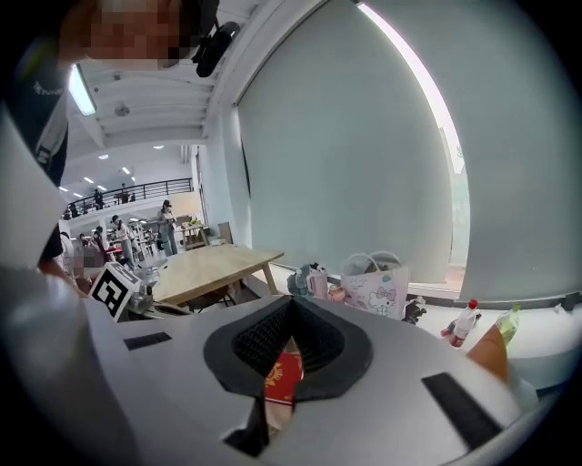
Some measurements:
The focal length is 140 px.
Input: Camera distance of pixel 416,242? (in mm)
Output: Roughly 515 mm from the viewpoint.
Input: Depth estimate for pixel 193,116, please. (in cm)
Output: 164.6 cm, roughly.
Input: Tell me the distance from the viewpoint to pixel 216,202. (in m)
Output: 2.070 m.
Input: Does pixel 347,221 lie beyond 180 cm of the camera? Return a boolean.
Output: False
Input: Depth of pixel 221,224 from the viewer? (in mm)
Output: The camera is 2048 mm from pixel 221,224.
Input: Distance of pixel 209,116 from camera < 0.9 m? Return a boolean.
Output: False
